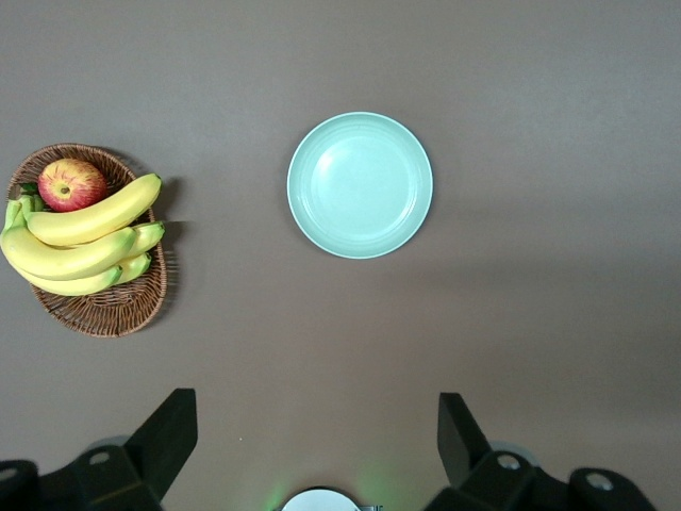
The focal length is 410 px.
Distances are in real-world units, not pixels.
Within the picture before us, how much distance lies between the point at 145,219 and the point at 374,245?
324 mm

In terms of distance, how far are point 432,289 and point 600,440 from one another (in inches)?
15.45

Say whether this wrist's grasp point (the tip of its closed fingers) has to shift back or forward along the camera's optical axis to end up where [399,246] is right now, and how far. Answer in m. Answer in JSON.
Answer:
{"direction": "forward", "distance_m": 0.416}

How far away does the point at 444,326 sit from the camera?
63.5cm

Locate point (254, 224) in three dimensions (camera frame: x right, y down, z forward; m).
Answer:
(-0.130, -0.052, 0.601)

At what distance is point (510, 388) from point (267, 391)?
1.279 ft

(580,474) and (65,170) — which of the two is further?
(65,170)

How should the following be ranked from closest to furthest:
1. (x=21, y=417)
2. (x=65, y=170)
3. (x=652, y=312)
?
(x=65, y=170), (x=652, y=312), (x=21, y=417)

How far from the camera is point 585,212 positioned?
0.59 meters

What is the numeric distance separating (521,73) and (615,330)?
1.351 ft

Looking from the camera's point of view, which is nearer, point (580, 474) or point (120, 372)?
point (580, 474)

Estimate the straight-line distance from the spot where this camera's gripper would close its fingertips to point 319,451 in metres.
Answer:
0.59

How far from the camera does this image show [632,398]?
0.66 m

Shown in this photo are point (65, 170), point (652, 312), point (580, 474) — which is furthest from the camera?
point (652, 312)

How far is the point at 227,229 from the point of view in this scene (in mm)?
603

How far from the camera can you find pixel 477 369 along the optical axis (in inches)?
25.65

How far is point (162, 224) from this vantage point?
1.828 ft

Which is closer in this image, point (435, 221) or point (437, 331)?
point (435, 221)

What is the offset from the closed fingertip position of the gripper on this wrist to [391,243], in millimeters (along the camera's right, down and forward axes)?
(77, -86, 422)

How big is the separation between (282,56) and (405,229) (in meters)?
0.29

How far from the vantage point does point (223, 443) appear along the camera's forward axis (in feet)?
2.25

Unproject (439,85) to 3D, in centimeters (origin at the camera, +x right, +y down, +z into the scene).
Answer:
(13.0, -23.6, 55.6)

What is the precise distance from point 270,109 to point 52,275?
0.35 meters

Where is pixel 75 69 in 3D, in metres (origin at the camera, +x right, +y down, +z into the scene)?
(-0.364, -0.258, 0.553)

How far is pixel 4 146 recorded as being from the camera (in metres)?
0.58

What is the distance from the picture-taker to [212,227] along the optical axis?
0.60 meters

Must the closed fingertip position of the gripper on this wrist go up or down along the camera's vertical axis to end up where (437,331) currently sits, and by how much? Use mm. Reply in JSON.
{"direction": "down", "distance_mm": 48}
